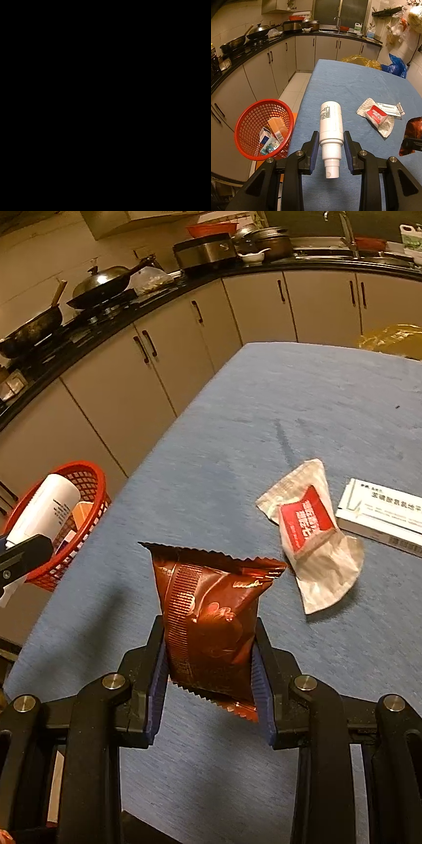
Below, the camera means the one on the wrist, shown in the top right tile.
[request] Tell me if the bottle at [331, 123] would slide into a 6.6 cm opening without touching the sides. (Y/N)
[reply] Y
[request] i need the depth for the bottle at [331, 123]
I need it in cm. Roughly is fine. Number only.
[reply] 12
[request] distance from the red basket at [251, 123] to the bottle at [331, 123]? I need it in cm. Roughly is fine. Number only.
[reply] 33
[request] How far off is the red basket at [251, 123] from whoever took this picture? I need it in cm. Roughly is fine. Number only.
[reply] 27
